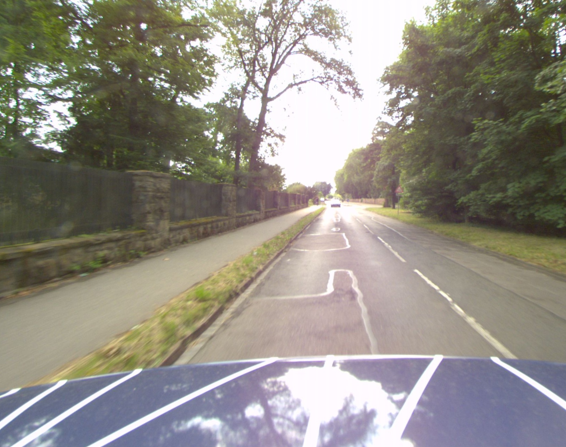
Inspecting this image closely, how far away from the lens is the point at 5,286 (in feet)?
17.2

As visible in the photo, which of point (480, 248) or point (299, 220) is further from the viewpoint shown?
point (299, 220)

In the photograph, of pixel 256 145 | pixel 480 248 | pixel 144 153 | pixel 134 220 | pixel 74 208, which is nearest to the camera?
pixel 74 208

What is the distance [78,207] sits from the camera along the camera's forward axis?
22.0 feet

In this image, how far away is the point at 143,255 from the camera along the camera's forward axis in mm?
8379

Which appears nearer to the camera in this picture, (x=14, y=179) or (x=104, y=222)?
(x=14, y=179)

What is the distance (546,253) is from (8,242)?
1236 centimetres

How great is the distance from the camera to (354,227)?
1924 cm

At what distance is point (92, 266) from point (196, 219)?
5.25m

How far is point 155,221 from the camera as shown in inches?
347

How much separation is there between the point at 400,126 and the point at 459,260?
13.0m

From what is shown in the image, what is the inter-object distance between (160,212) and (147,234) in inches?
30.0

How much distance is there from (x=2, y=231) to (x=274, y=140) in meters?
26.8

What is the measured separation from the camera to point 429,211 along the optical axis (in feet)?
67.9

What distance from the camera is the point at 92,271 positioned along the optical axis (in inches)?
266

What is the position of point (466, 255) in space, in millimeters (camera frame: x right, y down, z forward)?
(6203, 1090, 10078)

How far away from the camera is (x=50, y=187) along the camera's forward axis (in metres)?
6.14

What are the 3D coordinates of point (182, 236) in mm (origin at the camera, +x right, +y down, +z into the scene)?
(-2880, 340, 10303)

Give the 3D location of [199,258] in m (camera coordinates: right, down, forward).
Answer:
(-2.10, 0.88, 9.04)

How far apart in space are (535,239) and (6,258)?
16389 mm

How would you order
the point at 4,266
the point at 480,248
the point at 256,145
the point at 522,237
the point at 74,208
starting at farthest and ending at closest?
1. the point at 256,145
2. the point at 522,237
3. the point at 480,248
4. the point at 74,208
5. the point at 4,266

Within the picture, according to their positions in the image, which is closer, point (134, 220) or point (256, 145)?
point (134, 220)

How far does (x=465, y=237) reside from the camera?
521 inches
